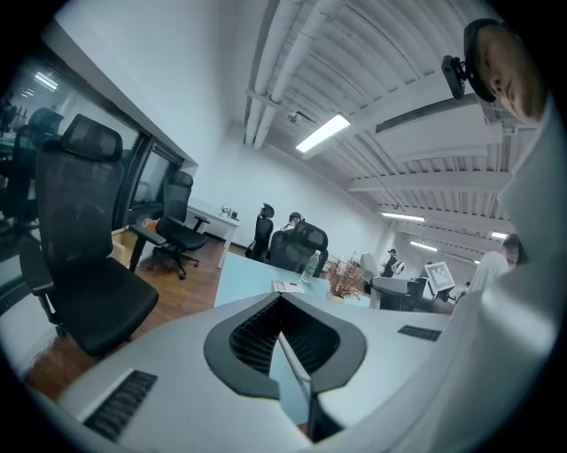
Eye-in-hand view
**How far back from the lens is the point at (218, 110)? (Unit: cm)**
~155.6 cm

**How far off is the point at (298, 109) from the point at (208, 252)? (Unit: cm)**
~301.9 cm

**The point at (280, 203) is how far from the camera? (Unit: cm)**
~321.6 cm

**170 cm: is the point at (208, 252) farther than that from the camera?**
yep

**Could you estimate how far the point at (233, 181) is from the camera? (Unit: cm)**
~280.9 cm

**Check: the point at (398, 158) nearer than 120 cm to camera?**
nope

